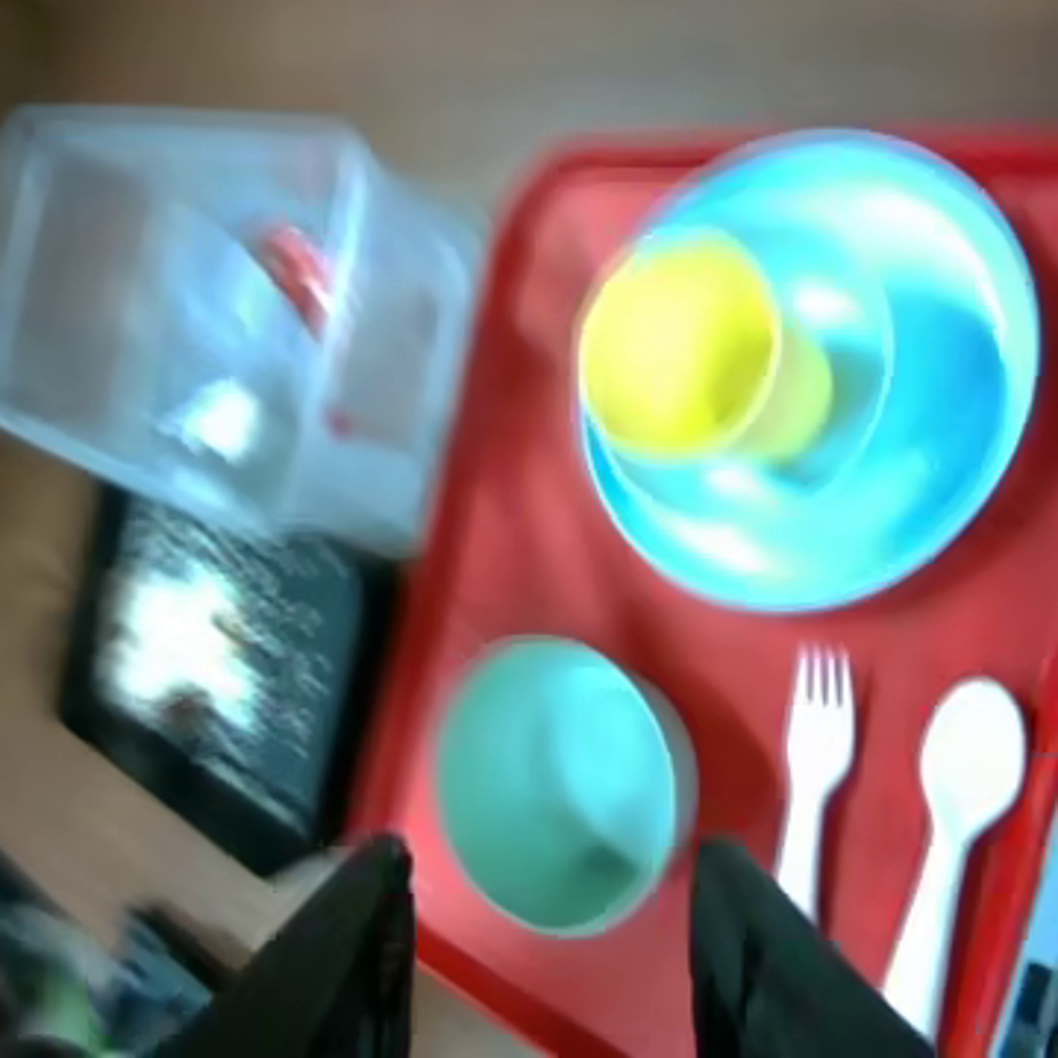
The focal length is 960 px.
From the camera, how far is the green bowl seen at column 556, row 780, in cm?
44.3 cm
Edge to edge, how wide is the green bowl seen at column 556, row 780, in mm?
116 mm
